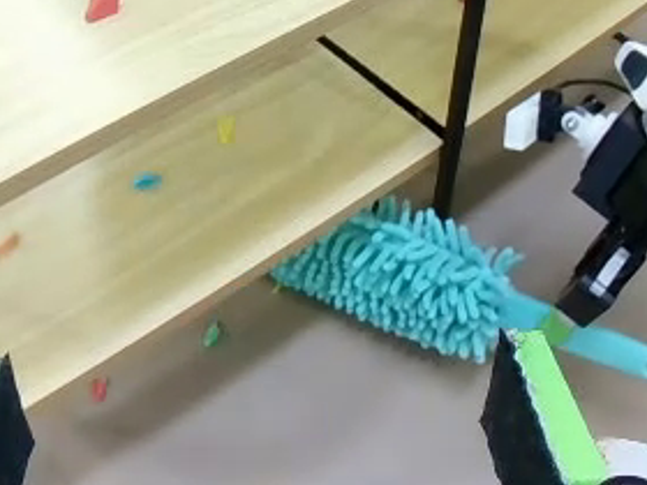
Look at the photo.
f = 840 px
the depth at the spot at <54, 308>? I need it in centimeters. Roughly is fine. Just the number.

52

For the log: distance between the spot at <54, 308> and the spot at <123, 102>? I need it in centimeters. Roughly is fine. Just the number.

20

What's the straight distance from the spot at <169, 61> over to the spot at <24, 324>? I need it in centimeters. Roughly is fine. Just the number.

22

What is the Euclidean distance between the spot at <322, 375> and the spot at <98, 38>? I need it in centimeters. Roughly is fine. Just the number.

36

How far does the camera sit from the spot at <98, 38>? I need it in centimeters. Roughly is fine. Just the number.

41

